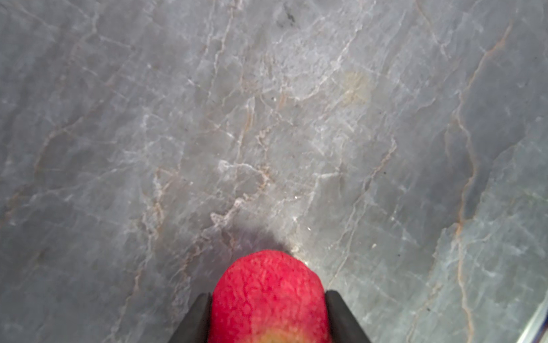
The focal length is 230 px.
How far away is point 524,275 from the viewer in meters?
0.16

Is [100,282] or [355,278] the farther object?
[355,278]

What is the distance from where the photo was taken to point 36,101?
0.314 ft

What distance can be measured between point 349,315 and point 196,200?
0.259ft

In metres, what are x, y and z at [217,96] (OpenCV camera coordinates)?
(-0.029, -0.036, 0.115)

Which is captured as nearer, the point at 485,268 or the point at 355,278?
the point at 355,278

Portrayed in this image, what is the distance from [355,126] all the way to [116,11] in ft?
0.44

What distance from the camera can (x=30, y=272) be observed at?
0.302 ft

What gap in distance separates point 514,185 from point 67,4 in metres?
0.28

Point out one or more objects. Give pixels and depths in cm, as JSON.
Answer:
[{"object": "loose apple", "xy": [268, 315], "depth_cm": 7.2}]

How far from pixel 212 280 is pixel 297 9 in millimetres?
142

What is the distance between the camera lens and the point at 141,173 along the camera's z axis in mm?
105

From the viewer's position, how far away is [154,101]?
0.11m

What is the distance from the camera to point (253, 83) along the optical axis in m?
0.12

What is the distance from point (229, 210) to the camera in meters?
0.11

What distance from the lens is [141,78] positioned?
10.7 centimetres

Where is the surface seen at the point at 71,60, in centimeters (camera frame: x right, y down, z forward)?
(-9.3, -4.7, 10.0)
